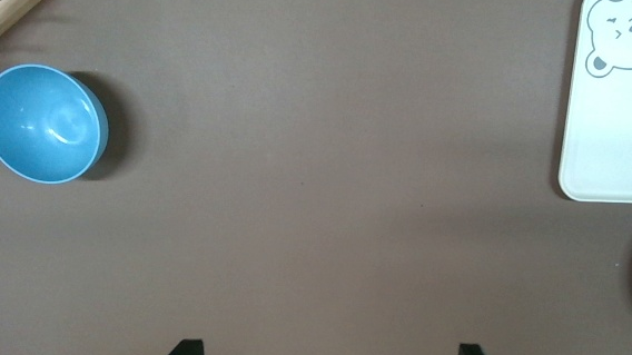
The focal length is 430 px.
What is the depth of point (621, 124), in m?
0.536
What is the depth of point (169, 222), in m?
0.559
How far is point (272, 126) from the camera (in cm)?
53.4
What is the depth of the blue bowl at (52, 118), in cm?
49.4
